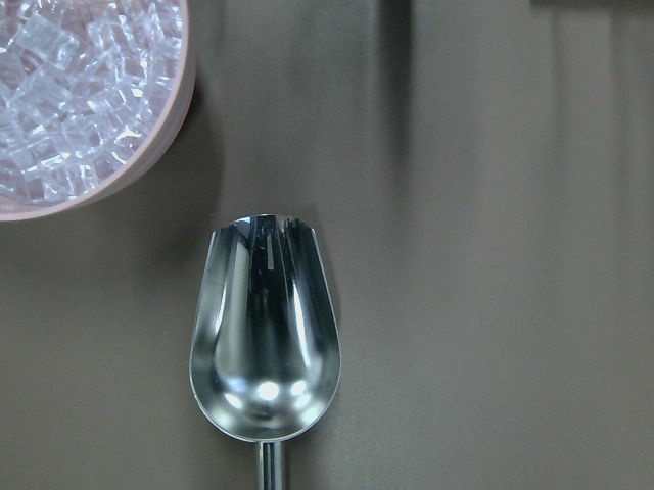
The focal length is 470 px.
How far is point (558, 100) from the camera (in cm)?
33.3
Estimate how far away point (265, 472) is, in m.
0.30
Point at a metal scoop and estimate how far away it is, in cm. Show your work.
Pixel: (264, 349)
Edge pixels: (191, 352), (339, 352)
Apparent size = 339 - 191 = 148 px
Actual size ≈ 9.7 cm
Depth = focal length · actual size / apparent size = 470 · 9.7 / 148 = 30.8 cm
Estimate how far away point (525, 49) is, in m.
0.33
